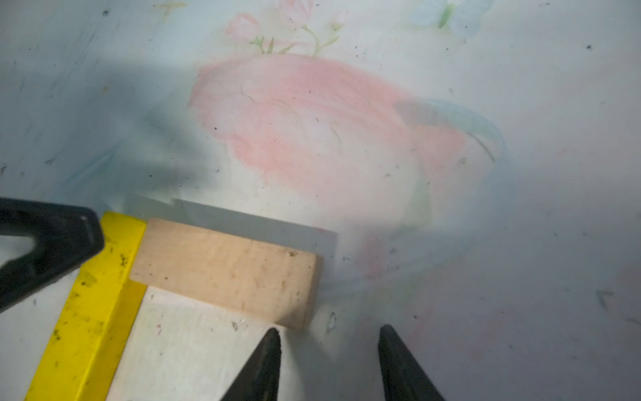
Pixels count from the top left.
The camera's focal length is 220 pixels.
Input: Depth of the point at x=554, y=225 from the viewer, in millimetres? Format: JSON
Output: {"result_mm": 98}
Input: Depth of the point at x=318, y=250 from the viewer, in millimetres? Format: JSON
Output: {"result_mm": 112}
Input: Depth of the point at x=417, y=369 from the viewer, in millimetres? Format: JSON
Output: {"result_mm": 71}
